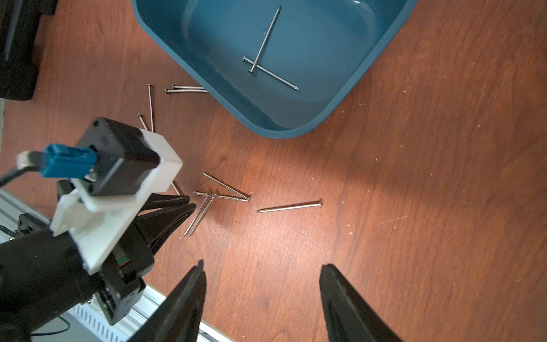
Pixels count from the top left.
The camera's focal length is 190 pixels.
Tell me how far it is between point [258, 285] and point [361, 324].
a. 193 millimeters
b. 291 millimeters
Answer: a
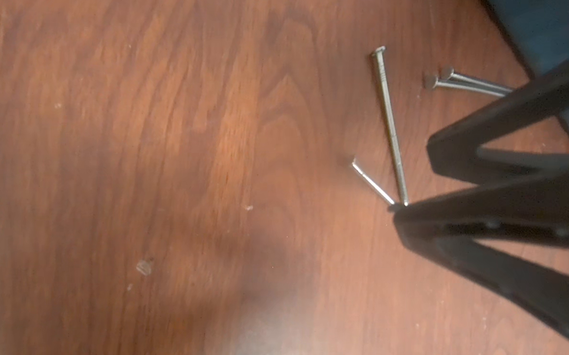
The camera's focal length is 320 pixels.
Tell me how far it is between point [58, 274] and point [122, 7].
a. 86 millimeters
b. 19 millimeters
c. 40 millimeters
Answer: a
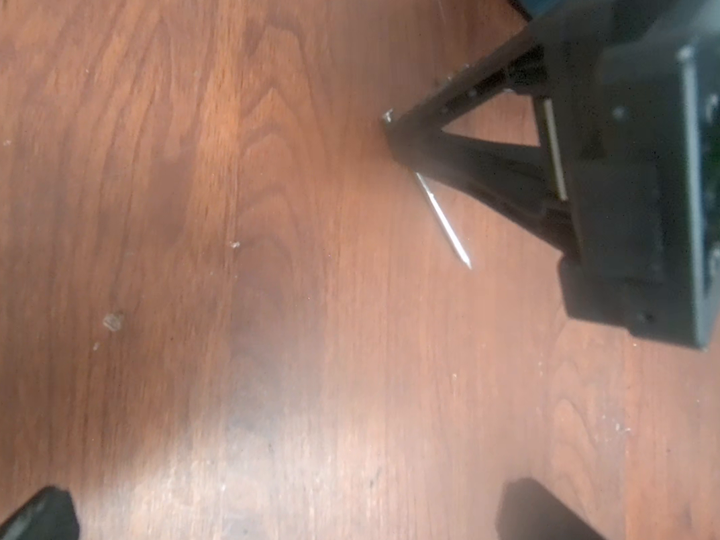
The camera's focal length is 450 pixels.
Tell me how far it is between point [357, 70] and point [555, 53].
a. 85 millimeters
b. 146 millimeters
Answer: a
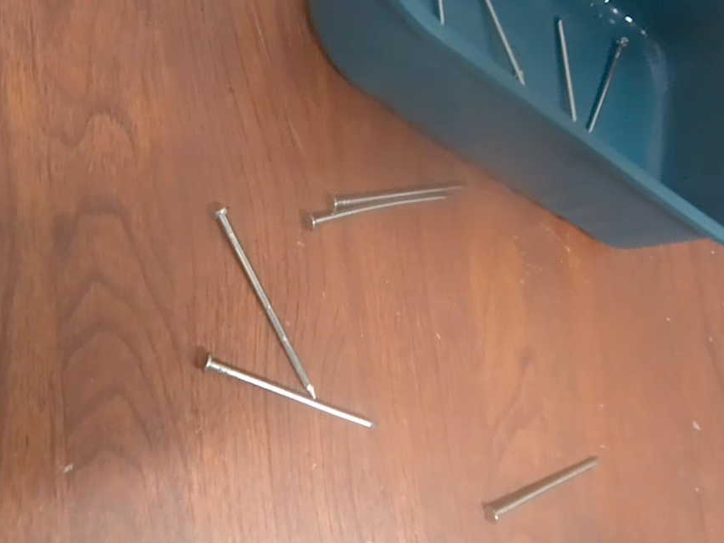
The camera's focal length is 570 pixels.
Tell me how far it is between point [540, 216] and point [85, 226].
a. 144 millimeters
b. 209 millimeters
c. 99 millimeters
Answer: b
